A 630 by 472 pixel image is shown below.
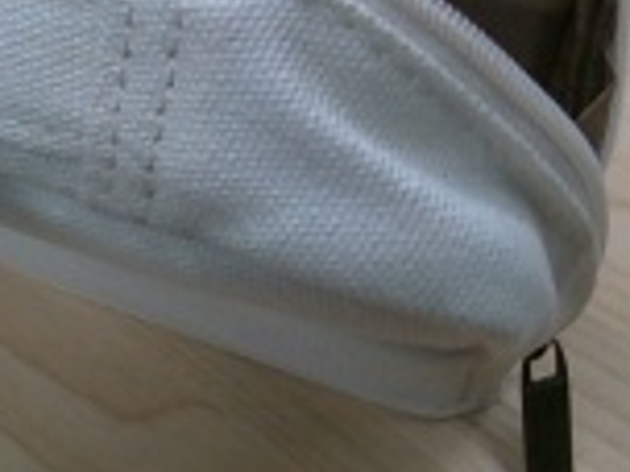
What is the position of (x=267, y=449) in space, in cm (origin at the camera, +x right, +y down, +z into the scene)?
(-0.9, 3.9, 17.3)

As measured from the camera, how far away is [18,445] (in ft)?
0.560

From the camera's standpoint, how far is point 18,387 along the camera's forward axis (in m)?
0.177

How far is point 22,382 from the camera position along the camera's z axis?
0.583 ft

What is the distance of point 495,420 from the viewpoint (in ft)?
0.586

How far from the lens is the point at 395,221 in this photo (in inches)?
3.64

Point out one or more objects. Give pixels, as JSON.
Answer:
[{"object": "white pouch", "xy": [151, 64]}]

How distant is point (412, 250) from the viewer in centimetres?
9.3

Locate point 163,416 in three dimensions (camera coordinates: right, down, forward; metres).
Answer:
(-0.029, 0.034, 0.175)

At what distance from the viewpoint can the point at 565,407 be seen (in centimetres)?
17.2

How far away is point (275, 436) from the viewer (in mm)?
174
